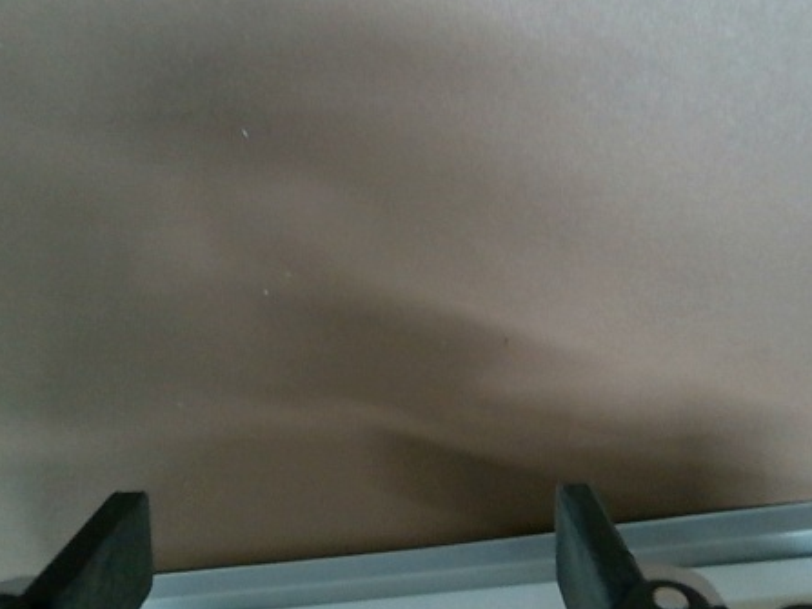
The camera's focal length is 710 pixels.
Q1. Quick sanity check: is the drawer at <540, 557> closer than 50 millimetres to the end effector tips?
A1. no

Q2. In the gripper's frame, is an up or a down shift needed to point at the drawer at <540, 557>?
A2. down

